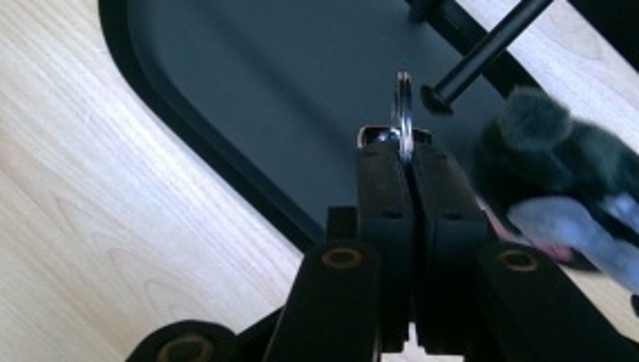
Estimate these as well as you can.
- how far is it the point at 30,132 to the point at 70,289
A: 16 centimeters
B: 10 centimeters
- B
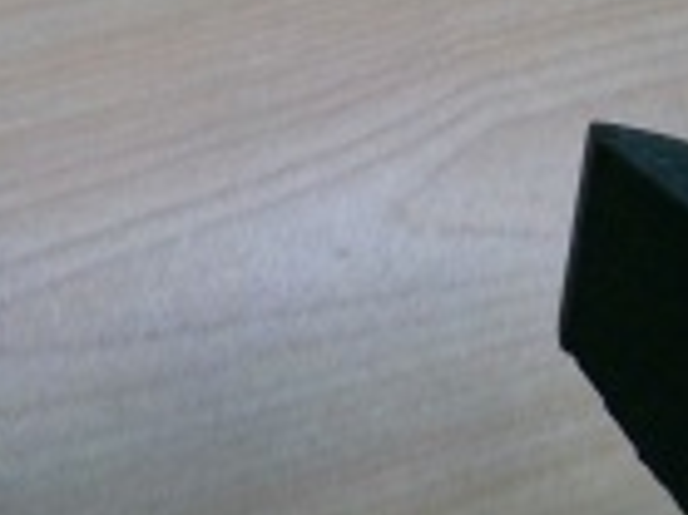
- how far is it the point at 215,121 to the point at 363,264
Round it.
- 3 centimeters
